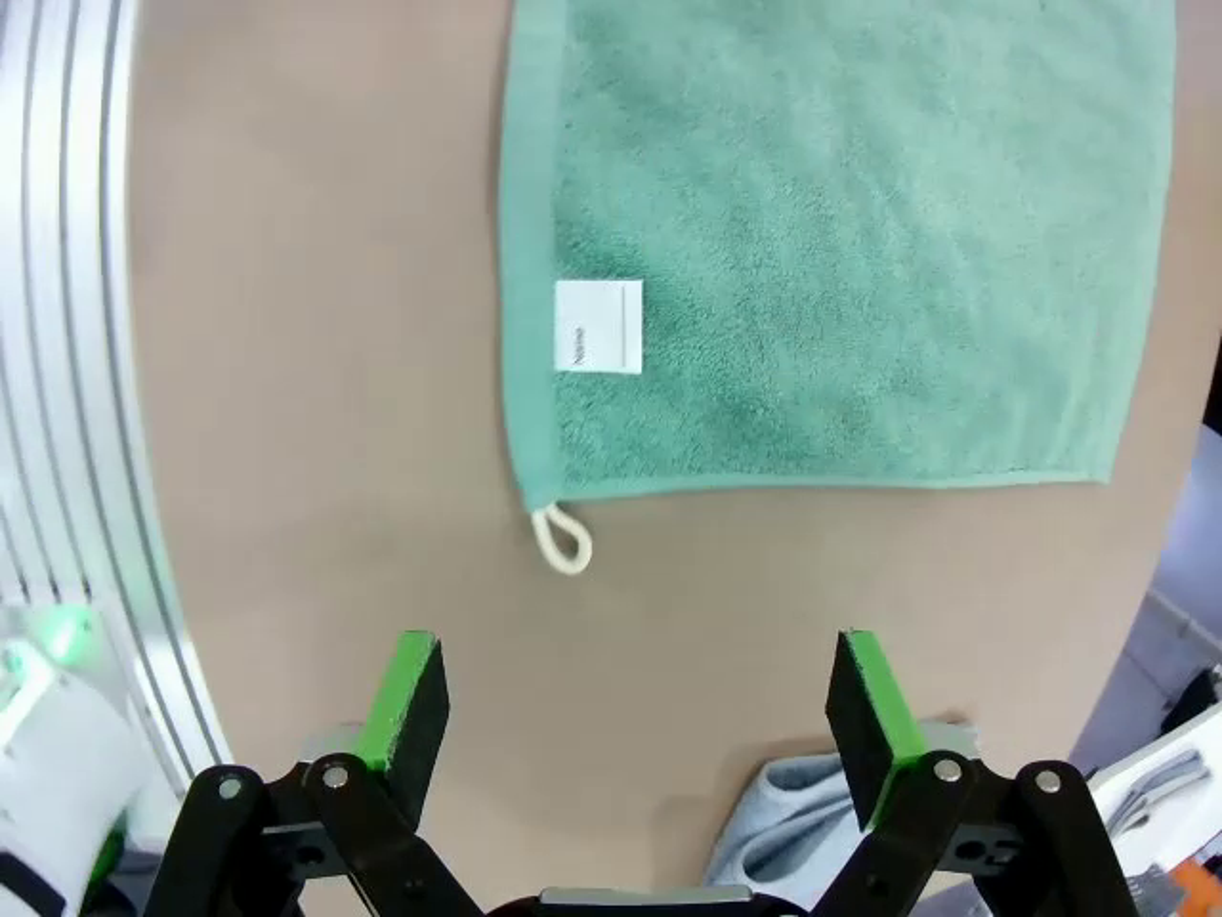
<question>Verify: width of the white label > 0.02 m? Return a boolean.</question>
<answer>true</answer>
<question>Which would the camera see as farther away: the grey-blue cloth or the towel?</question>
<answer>the grey-blue cloth</answer>
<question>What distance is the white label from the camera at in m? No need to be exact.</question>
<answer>about 0.24 m</answer>
